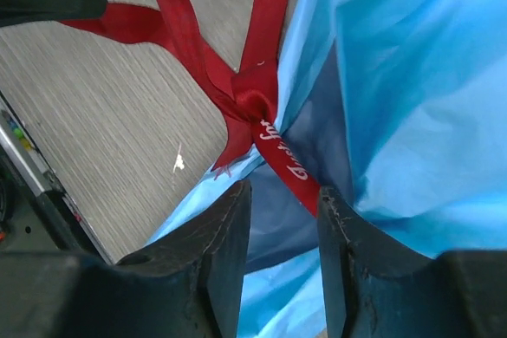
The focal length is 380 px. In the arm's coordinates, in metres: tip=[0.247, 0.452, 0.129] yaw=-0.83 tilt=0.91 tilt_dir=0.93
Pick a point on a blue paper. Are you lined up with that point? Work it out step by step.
Blue paper: at (483, 149)
Going straight down, the gripper lands at: (302, 180)
Offset right in the image ≈ 0.081 m
Offset up in the image ≈ 0.016 m
Image right, in the arm's axes = (cos(yaw), sin(yaw)) = (cos(-0.83), sin(-0.83)) = (0.675, -0.738)
Image up, in the arm's axes = (-sin(yaw), cos(yaw)) = (0.738, 0.675)
Move = offset right · image right + offset up · image up = 0.081 · (0.675, -0.738) + 0.016 · (0.738, 0.675) = (0.066, -0.049) m
Goal = tip + move = (0.247, 0.452) + (0.066, -0.049) = (0.313, 0.403) m
Distance to move = √(0.066² + (-0.049)²) = 0.082 m
Lined up (within 0.02 m)? 0.082 ≥ 0.02, so no
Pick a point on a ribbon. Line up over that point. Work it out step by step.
Ribbon: at (240, 91)
Going straight down, the gripper lands at: (302, 180)
Offset right in the image ≈ -0.034 m
Offset up in the image ≈ 0.046 m
Image right, in the arm's axes = (cos(yaw), sin(yaw)) = (cos(-0.83), sin(-0.83)) = (0.675, -0.738)
Image up, in the arm's axes = (-sin(yaw), cos(yaw)) = (0.738, 0.675)
Move = offset right · image right + offset up · image up = -0.034 · (0.675, -0.738) + 0.046 · (0.738, 0.675) = (0.011, 0.056) m
Goal = tip + move = (0.247, 0.452) + (0.011, 0.056) = (0.258, 0.508) m
Distance to move = √(0.011² + 0.056²) = 0.057 m
Lined up before the move (within 0.02 m)? 0.057 ≥ 0.02, so no
